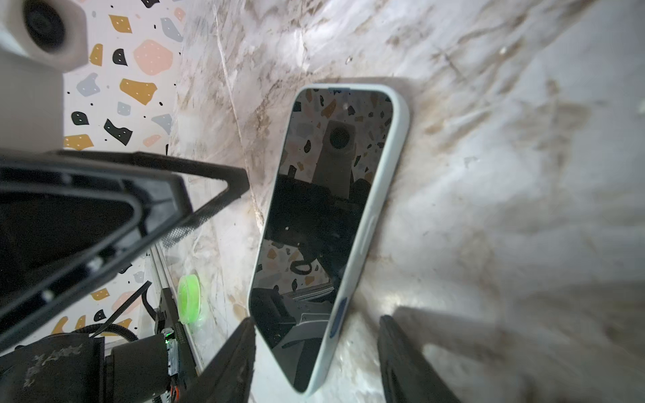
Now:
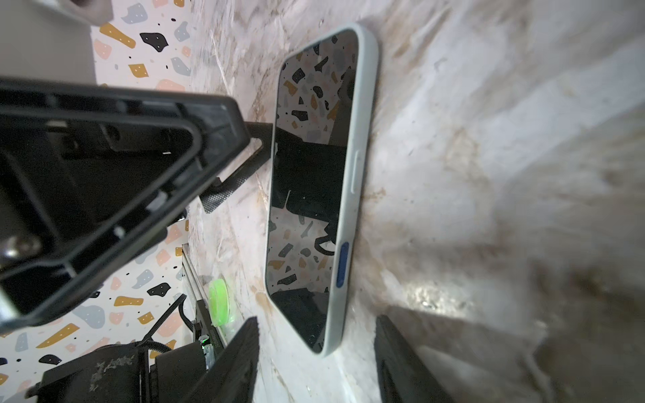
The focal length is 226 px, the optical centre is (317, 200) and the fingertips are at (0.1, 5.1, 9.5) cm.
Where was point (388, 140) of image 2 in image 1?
[404, 212]
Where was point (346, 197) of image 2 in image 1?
[354, 257]
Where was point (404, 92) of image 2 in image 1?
[428, 172]
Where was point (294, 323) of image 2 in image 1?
[276, 355]
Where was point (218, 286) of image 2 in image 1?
[191, 282]
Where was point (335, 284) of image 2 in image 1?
[328, 336]
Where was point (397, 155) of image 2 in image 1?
[411, 230]
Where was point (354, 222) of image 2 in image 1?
[355, 278]
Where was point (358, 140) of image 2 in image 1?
[375, 207]
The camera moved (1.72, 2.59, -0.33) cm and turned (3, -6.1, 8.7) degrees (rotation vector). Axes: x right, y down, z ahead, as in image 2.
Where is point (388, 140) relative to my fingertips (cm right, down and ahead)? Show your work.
Same point in image 1: (404, 212)
Lens distortion: small
Without the rotation = (404, 212) rotated by (-3, 6.1, -8.7) degrees = (435, 209)
Disparity in y = 209 - 140 = 69 px
Pixels from centre = 209 - 200 = 9 px
Depth = (focal length × move down - pixels from centre × move ahead) / disparity = (226 × 2.59 - 9 × (-0.33)) / 69 = (585.34 - (-2.97)) / 69 = 588.31 / 69 = 8.5 cm
Right of the camera ≈ 2.7 cm
Down from the camera ≈ -2.1 cm
Offset = (right, down, depth) - fingertips = (2.7, -2.1, 8.5) - (0.1, 5.1, 9.5) = (2.6, -7.2, -1.0) cm
Is that point where the fingertips would close? no
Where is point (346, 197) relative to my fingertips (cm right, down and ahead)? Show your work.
Same point in image 1: (354, 257)
Lens distortion: small
Without the rotation = (354, 257) rotated by (-3, 6.1, -8.7) degrees = (389, 263)
Disparity in y = 263 - 197 = 66 px
Pixels from centre = 263 - 200 = 63 px
Depth = (focal length × move down - pixels from centre × move ahead) / disparity = (226 × 2.59 - 63 × (-0.33)) / 66 = (585.34 - (-20.79)) / 66 = 606.13 / 66 = 9.2 cm
Right of the camera = (x - centre x) × depth / focal length = (346 - 317) × 9.2 / 226 = 1.2 cm
Down from the camera = (y - centre y) × depth / focal length = (197 - 200) × 9.2 / 226 = -0.1 cm
Offset = (right, down, depth) - fingertips = (1.2, -0.1, 9.2) - (0.1, 5.1, 9.5) = (1.1, -5.2, -0.3) cm
Is that point where the fingertips would close? no
